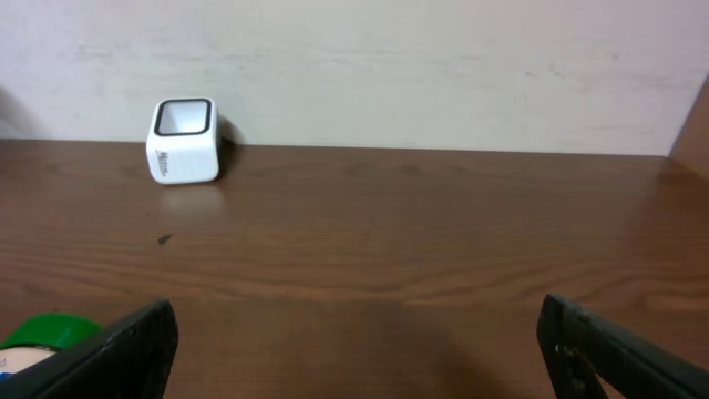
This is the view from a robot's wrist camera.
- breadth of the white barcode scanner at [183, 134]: 0.090 meters
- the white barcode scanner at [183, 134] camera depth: 0.475 meters
